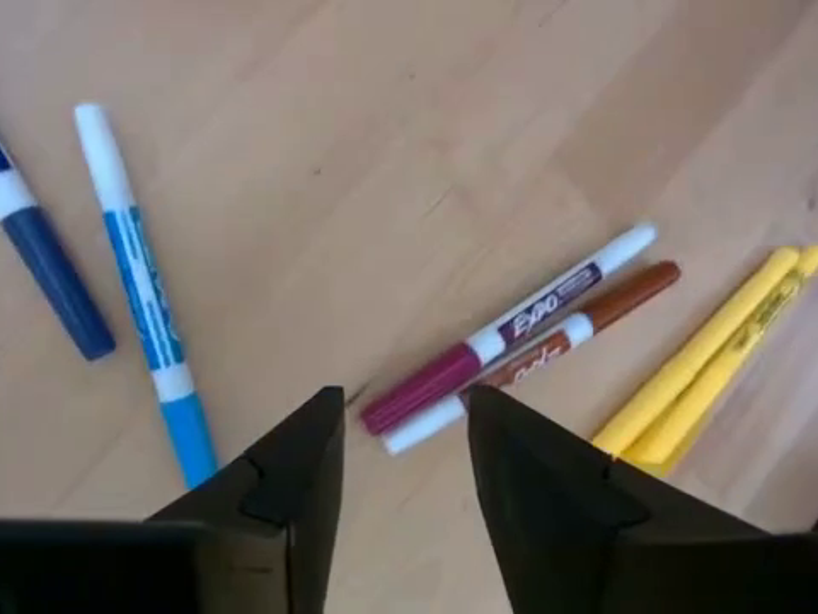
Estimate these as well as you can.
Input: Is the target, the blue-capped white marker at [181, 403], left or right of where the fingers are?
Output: Left.
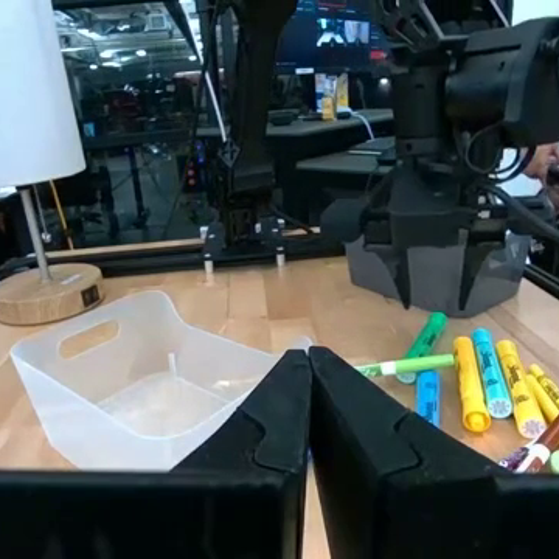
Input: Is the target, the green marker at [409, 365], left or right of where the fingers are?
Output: Right.
